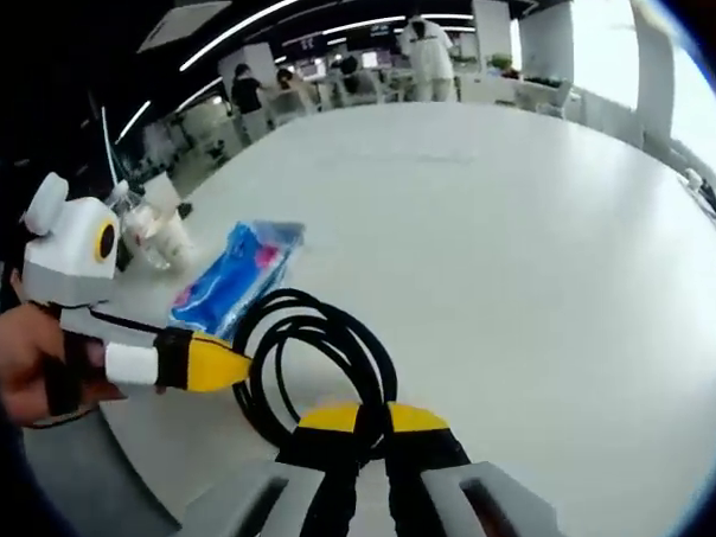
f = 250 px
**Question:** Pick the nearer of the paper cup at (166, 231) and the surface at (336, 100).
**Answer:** The paper cup at (166, 231).

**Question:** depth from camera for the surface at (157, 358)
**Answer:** Roughly 94 millimetres.

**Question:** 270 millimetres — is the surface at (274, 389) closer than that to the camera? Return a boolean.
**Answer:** True

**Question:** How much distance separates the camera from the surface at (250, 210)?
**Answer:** Roughly 392 millimetres.

